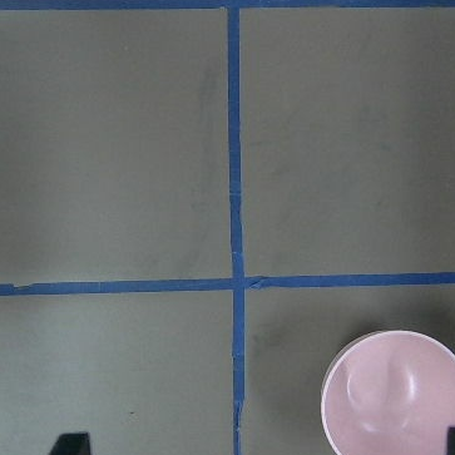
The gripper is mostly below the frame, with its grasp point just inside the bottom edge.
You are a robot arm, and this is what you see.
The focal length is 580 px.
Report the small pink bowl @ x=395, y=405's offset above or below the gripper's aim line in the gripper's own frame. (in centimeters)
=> down by 12.5
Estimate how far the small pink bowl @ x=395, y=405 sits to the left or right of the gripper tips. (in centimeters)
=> right by 13.5
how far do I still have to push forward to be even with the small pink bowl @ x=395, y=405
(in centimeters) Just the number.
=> 33.1
